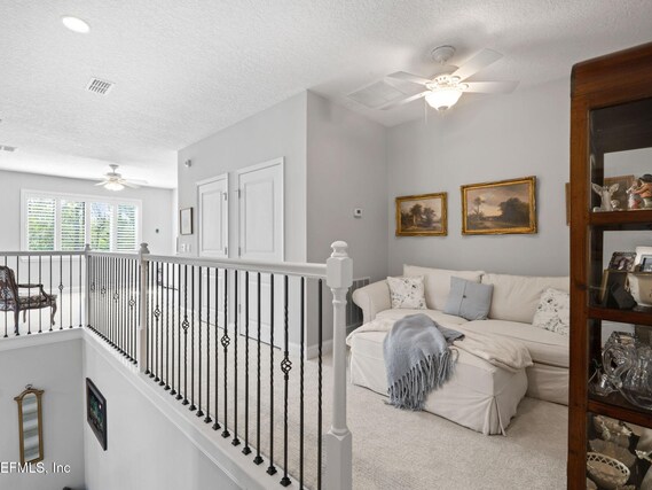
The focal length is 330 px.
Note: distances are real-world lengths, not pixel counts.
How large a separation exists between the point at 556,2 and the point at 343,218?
2514 millimetres

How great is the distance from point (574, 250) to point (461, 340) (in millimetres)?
1362

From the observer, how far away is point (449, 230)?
4210mm

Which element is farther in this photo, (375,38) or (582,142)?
(375,38)

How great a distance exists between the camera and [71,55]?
8.97 feet

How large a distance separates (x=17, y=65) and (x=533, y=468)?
493 cm

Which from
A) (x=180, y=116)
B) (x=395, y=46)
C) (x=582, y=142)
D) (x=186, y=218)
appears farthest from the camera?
(x=186, y=218)

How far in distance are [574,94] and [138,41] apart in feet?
9.76

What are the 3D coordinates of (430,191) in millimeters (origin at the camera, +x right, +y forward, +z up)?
(1345, 4349, 700)

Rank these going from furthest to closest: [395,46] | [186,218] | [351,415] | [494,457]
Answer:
[186,218] → [395,46] → [351,415] → [494,457]

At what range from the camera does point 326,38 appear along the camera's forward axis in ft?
8.64

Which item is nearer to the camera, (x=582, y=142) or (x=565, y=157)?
(x=582, y=142)

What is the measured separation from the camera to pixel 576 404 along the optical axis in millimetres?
1240

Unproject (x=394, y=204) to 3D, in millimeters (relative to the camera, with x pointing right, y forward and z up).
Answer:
(950, 4650, 561)

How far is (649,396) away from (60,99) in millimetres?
5158

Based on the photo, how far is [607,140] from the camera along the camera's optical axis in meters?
1.24

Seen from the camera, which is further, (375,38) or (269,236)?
(269,236)

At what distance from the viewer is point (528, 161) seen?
3.64 meters

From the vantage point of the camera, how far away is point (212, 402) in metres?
2.40

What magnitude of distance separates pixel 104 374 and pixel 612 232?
4.50 m

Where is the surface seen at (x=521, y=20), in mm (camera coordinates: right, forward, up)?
(1439, 2501, 1657)

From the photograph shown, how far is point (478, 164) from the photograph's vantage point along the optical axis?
3971 mm

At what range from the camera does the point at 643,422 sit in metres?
1.13
